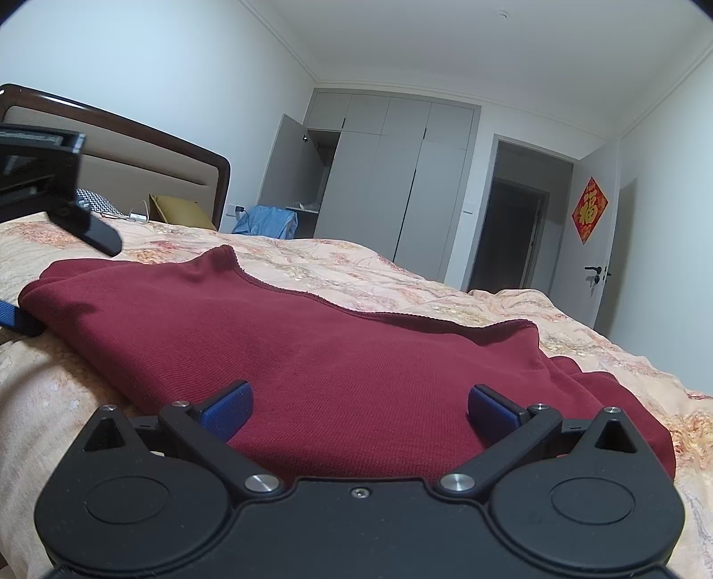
[INFO] dist the spot at pixel (250, 249) to the spot at pixel (221, 501) (cm): 96.8
[INFO] the spot at pixel (565, 104) or the spot at pixel (250, 249) farther away: spot at pixel (565, 104)
[INFO] farther of the spot at pixel (221, 501) and the spot at pixel (533, 83): spot at pixel (533, 83)
[INFO] the spot at pixel (509, 308) depth (from camera) (cm): 109.1
[INFO] depth at the spot at pixel (558, 323) (cm): 76.4
[INFO] camera depth of the spot at pixel (607, 217) (cm): 182.9
[INFO] the spot at pixel (558, 323) to the spot at pixel (565, 104) dist (cm): 284.1
[INFO] distance between the spot at pixel (607, 217) and the spot at pixel (509, 308) (cm): 157.2
